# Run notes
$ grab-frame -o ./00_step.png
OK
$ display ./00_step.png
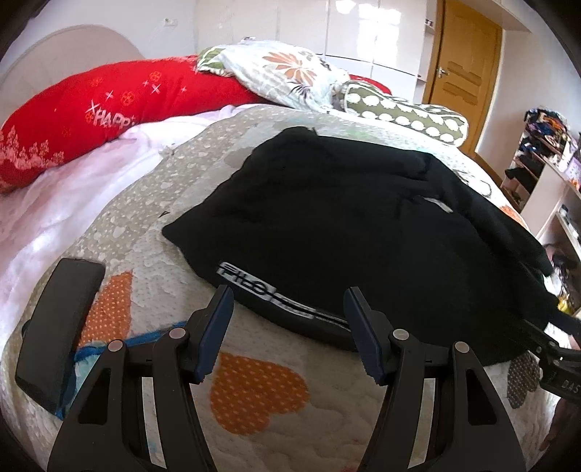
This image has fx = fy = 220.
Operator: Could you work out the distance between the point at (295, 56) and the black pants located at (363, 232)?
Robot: Approximately 68 cm.
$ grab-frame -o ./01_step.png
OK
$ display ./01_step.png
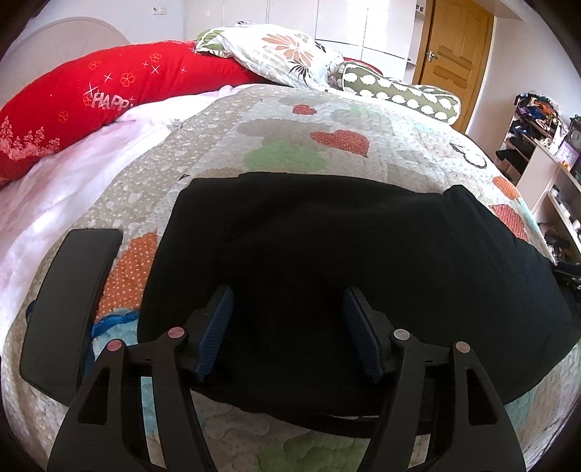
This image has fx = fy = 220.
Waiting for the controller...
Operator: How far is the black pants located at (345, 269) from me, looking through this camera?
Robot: Approximately 12 cm.
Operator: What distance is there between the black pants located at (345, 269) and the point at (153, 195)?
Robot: Approximately 20 cm.
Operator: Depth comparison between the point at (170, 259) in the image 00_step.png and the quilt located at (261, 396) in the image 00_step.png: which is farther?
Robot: The point at (170, 259) in the image 00_step.png.
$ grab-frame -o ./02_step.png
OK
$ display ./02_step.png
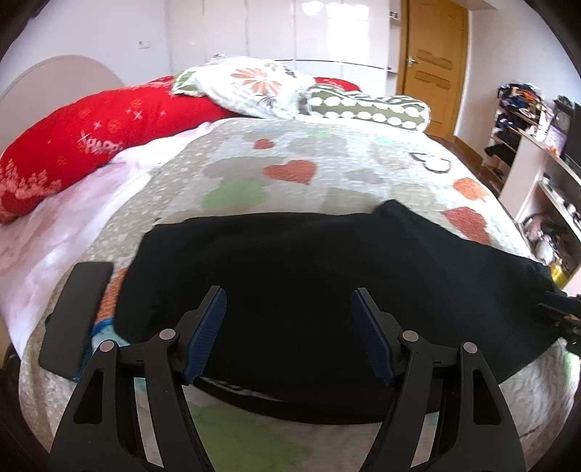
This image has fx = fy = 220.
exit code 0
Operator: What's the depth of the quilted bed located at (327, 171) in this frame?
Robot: Approximately 37 cm.
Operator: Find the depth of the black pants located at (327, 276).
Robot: Approximately 18 cm.
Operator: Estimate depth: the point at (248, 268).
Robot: Approximately 18 cm.
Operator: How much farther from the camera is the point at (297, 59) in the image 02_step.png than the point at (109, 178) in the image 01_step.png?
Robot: 136 cm.
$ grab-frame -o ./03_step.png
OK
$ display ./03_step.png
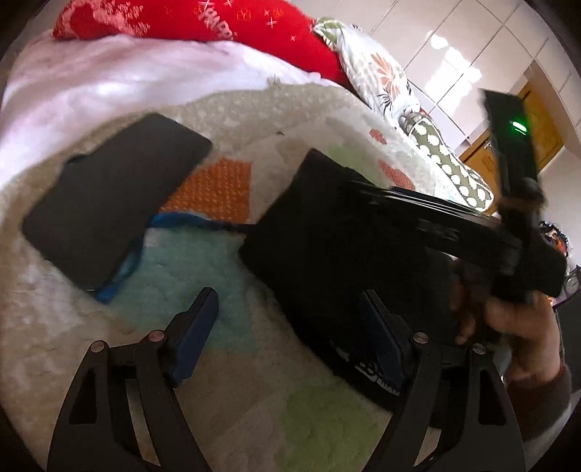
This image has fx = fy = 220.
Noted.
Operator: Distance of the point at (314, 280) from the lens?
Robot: Approximately 14 cm.
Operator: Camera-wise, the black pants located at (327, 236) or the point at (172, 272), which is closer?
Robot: The point at (172, 272).
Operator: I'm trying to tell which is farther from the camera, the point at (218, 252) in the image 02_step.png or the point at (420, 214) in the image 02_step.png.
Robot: The point at (420, 214) in the image 02_step.png.
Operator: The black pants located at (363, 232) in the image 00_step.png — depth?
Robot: Approximately 20 cm.
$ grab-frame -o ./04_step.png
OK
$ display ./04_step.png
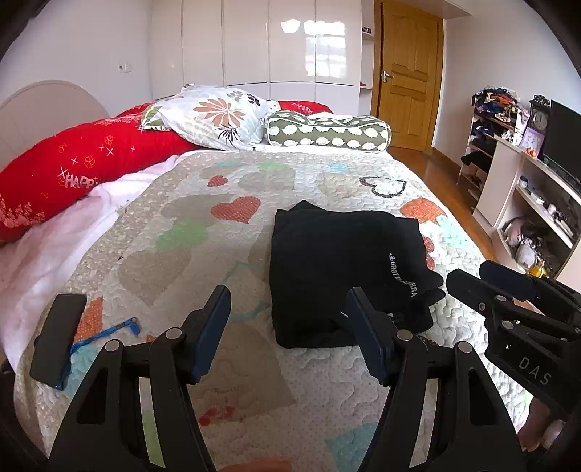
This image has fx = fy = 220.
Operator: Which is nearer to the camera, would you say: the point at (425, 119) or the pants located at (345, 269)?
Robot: The pants located at (345, 269).
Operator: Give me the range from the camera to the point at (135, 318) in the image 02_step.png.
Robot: Approximately 14 cm.
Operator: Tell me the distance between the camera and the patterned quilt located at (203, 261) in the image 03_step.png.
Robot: Approximately 13 cm.
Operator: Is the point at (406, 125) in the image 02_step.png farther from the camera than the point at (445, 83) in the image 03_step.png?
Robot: No.
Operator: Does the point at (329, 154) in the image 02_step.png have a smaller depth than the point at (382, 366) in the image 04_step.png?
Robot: No.
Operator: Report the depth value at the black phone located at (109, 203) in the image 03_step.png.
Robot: Approximately 11 cm.
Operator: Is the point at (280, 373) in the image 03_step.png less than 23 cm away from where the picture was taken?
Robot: Yes.
